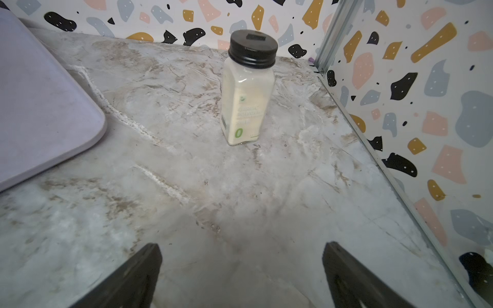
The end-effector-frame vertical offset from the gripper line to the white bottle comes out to 75 millimetres up.
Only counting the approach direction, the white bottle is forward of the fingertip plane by 100 millimetres.
